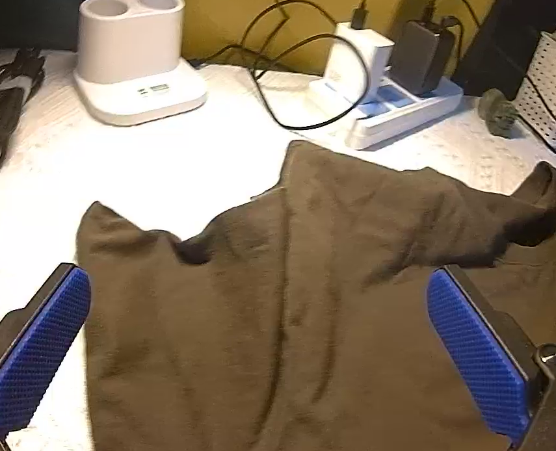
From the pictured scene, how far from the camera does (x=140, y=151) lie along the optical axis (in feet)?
0.86

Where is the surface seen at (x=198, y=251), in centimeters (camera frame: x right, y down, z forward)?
(-4.2, 1.4, 21.0)

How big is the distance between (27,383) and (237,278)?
13.2 centimetres

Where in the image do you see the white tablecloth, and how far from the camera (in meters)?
(16, 206), 0.202 meters

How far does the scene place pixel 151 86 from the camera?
297 millimetres

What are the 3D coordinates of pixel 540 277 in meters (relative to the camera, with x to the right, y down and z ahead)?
(0.197, 0.048, 0.254)

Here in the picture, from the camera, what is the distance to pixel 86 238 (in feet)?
0.60

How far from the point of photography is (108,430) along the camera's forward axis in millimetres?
135

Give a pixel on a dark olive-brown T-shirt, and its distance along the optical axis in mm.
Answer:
[296, 342], 178 mm

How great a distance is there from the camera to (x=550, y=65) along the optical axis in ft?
1.21

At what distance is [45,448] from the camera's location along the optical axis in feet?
0.42

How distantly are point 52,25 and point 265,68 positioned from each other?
0.22m

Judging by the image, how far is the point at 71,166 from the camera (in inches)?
9.23

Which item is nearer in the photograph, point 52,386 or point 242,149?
point 52,386

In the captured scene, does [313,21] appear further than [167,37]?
Yes

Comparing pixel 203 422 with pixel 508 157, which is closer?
pixel 203 422

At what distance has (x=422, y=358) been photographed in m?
0.20

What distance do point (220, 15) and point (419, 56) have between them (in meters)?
0.19

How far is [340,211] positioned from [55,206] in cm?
17.0
